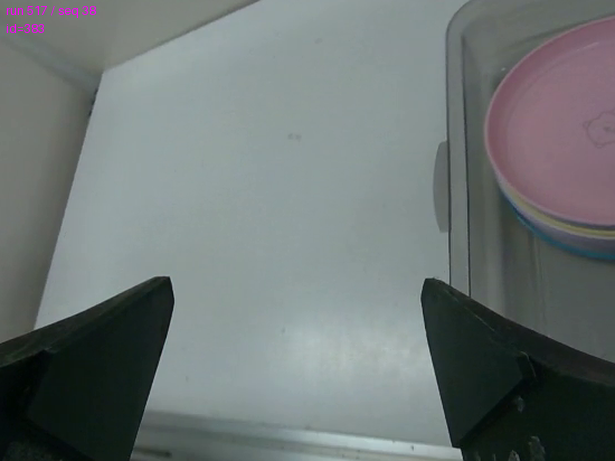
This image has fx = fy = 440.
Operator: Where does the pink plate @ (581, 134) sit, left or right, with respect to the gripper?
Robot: right
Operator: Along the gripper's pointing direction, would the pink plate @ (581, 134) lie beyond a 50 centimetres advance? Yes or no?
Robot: no
